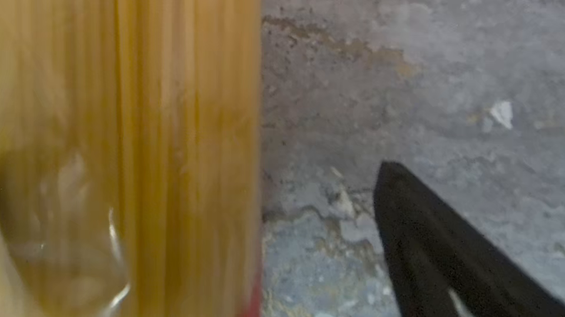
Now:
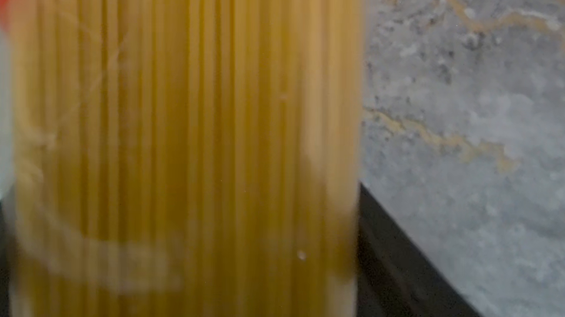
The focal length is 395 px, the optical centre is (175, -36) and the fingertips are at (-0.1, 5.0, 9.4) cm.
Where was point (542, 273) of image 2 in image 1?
[441, 171]
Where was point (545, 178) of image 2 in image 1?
[444, 82]
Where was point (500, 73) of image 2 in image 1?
out of view
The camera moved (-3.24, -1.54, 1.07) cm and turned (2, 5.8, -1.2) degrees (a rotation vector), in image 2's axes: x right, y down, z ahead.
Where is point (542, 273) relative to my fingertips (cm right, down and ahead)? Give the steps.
Match in image 1: (441, 171)
Lens distortion: small
Without the rotation = (441, 171) rotated by (-2, -5.8, 1.2) degrees = (386, 181)
Shift in x = 386 - 542 = -156 px
Pixels from centre = 386 - 175 = 211 px
Depth = (focal length * move right - pixels from centre * move ahead) / shift = (395 * (-3.24) - 211 * 1.07) / (-156) = (-1279.8 - 225.77) / (-156) = -1505.57 / (-156) = 9.7 cm
Right of the camera ≈ 9.1 cm
Down from the camera ≈ 7.1 cm
Offset = (right, down, depth) - fingertips = (9.1, 7.1, 9.7) - (-0.1, 5.0, 9.4) = (9.2, 2.1, 0.3) cm
Between the fingers? no
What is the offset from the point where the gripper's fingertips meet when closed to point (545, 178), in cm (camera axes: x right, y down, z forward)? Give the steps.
Match in image 1: (444, 82)
Lens distortion: small
Without the rotation = (444, 82) rotated by (-2, -5.8, 1.2) degrees = (389, 95)
Shift in x = 389 - 545 = -156 px
Pixels from centre = 389 - 175 = 214 px
Depth = (focal length * move right - pixels from centre * move ahead) / shift = (395 * (-3.24) - 214 * 1.07) / (-156) = (-1279.8 - 228.98) / (-156) = -1508.78 / (-156) = 9.7 cm
Right of the camera ≈ 9.1 cm
Down from the camera ≈ 4.9 cm
Offset = (right, down, depth) - fingertips = (9.1, 4.9, 9.7) - (-0.1, 5.0, 9.4) = (9.2, -0.1, 0.3) cm
Between the fingers? no
